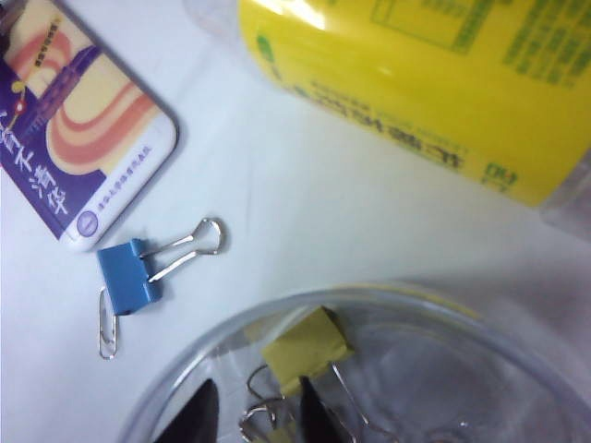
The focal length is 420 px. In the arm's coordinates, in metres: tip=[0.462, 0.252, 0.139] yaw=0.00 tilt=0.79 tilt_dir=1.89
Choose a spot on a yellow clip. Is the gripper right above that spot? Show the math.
Yellow clip: at (305, 349)
Going straight down, the gripper lands at: (305, 363)
Error right in the image ≈ 0.000 m
Error up in the image ≈ 0.004 m
Image right, in the arm's axes = (cos(yaw), sin(yaw)) = (cos(0.00), sin(0.00)) = (1.000, 0.000)
Image up, in the arm's axes = (-sin(yaw), cos(yaw)) = (0.000, 1.000)
Move = error right * image right + error up * image up = 0.000 * (1.000, 0.000) + 0.004 * (0.000, 1.000) = (0.000, 0.004) m
Goal = tip + move = (0.462, 0.252) + (0.000, 0.004) = (0.462, 0.256) m
Distance to move = sqrt(0.000^2 + 0.004^2) = 0.004 m
Lined up (within 0.02 m)? 0.004 < 0.02, so yes
